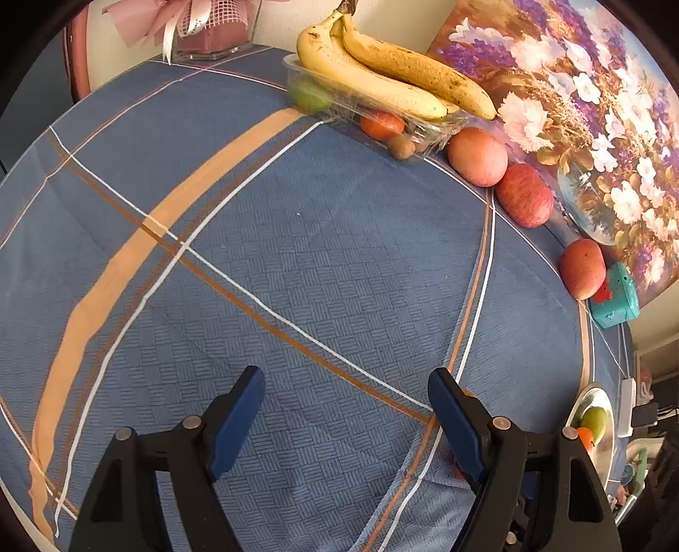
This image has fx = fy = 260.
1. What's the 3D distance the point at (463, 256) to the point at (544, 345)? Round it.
~13 cm.
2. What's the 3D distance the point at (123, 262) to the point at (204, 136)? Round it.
~13 cm.
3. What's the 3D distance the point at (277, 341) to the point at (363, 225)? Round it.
~10 cm.
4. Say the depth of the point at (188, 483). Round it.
~4 cm.
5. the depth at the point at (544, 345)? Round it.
~20 cm.
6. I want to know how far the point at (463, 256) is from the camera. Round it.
~20 cm.
